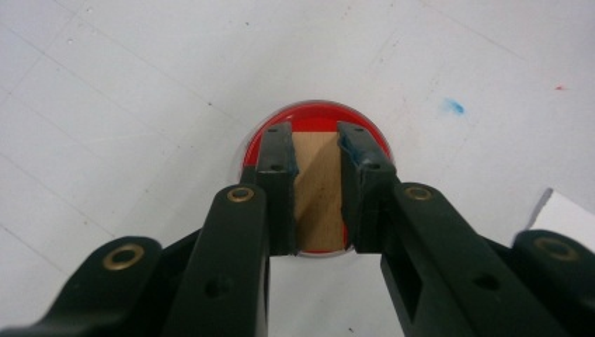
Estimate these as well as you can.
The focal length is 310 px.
* **depth of the point at 9,157:** 173 millimeters
* **3D distance between the point at 368,18 and the point at 237,143:** 106 millimeters
* **range the point at 55,170 to the point at 9,157:** 28 millimeters
* **the point at 368,18 depth from viewpoint:** 179 millimeters
* **lens-to-point at 35,204 distance:** 169 millimeters
